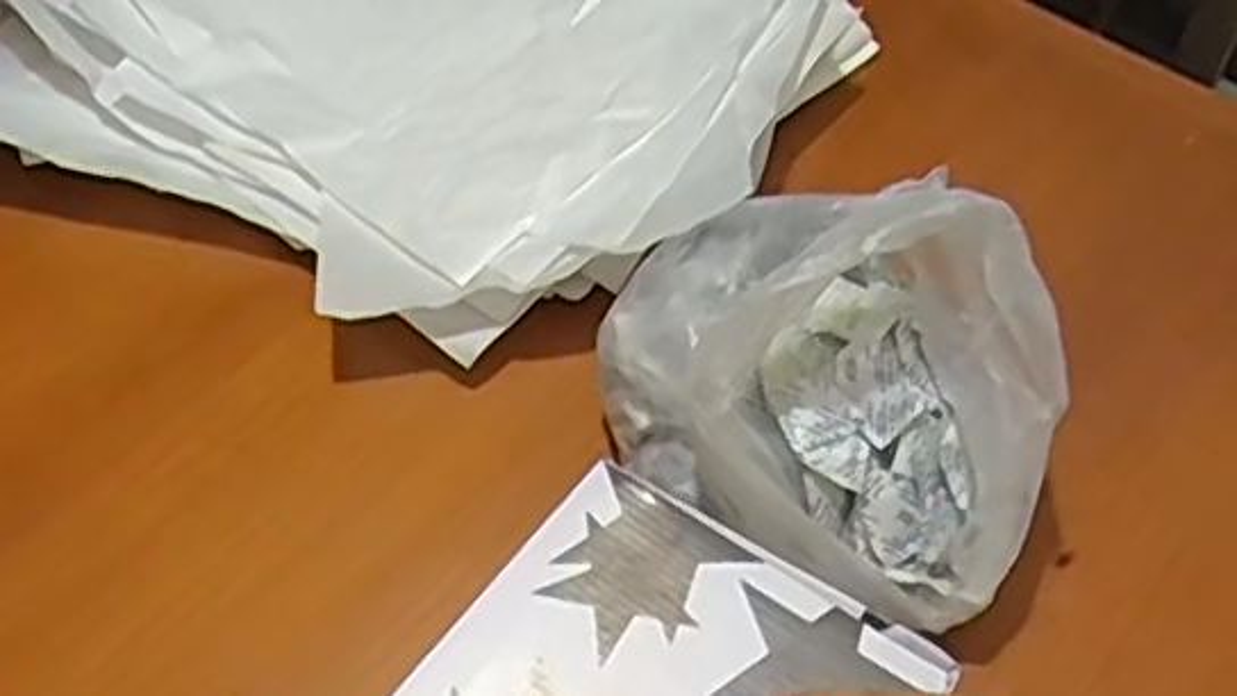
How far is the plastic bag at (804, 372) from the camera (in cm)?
54.8
